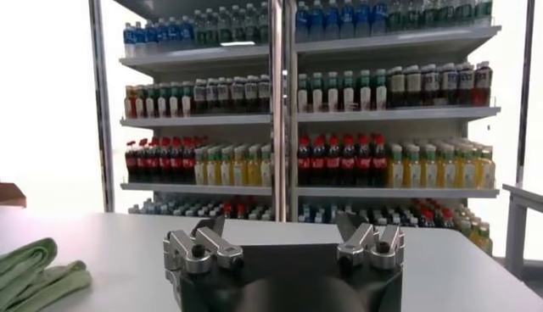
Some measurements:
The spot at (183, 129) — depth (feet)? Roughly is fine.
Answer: 6 feet
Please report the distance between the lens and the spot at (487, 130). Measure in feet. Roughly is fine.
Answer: 5 feet
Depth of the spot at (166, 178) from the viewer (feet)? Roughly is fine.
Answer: 5 feet
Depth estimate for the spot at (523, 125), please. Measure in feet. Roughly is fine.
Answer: 4 feet
